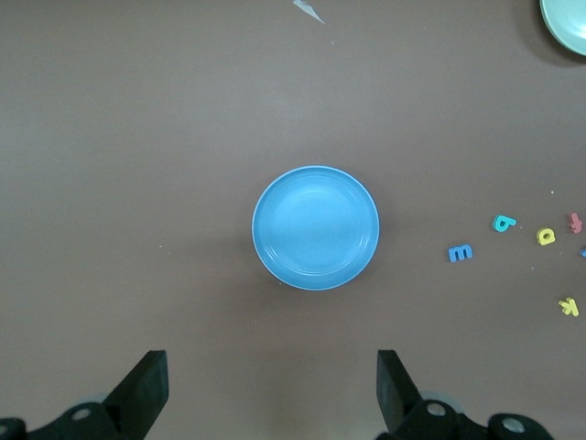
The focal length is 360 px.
Could you estimate how far the blue plate at (x=316, y=217) is from the fingertips of the gripper?
41.4 cm

